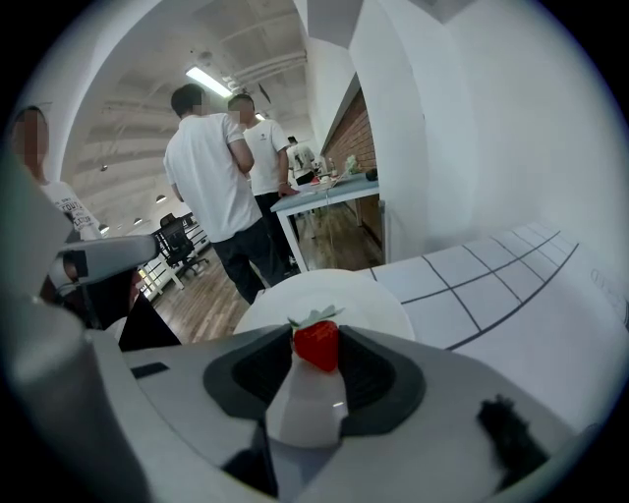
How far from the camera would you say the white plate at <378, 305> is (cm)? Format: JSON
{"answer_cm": 10.8}
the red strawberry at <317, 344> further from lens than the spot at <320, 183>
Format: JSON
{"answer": false}
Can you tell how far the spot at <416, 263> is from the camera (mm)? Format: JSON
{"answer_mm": 160}
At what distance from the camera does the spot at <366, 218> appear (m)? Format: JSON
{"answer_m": 1.816}
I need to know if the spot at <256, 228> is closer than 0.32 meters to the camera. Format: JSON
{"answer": false}
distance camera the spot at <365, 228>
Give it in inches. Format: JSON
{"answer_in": 76.9}
